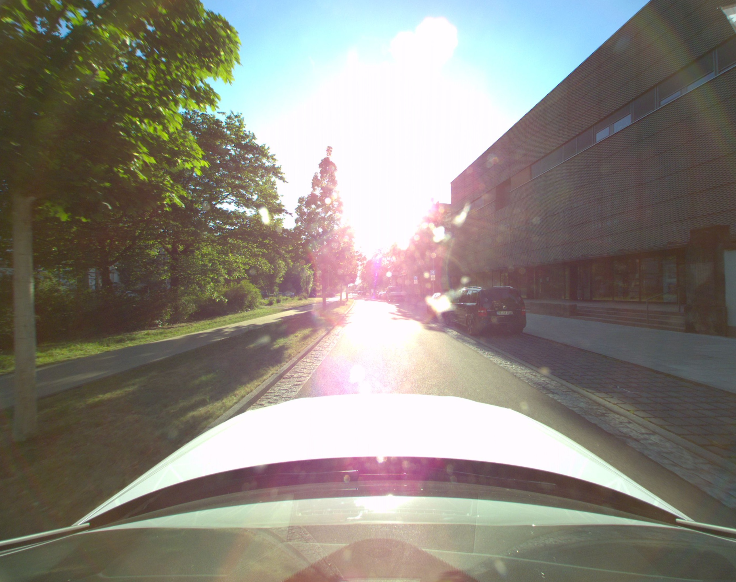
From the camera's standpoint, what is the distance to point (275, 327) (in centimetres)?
1240

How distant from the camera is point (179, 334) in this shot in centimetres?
1054

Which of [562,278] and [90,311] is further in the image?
[562,278]

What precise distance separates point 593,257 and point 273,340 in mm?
18288

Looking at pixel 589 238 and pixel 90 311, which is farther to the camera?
pixel 589 238

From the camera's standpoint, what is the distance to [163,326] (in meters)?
11.3

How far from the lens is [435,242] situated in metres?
36.4

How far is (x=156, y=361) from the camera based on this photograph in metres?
6.66

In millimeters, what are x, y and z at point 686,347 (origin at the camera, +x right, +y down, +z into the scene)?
(7725, 1421, 6791)

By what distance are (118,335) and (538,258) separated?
24.3 m

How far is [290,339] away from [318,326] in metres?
3.18

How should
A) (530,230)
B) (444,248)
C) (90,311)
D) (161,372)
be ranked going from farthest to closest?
(444,248) > (530,230) > (90,311) > (161,372)

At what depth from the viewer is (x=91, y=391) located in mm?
4713

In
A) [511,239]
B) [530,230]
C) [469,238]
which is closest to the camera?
[530,230]

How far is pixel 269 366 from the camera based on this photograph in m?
6.32

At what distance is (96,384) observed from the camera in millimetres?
5064

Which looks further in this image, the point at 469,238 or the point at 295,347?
the point at 469,238

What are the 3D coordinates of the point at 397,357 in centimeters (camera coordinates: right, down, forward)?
(61, 169, 687)

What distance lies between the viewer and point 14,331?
652cm

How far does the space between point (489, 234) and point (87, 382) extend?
28.6 m

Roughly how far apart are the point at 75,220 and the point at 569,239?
22266 mm

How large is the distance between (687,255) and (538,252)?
13.1 m

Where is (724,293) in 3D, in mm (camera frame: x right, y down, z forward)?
(9615, 100, 7535)
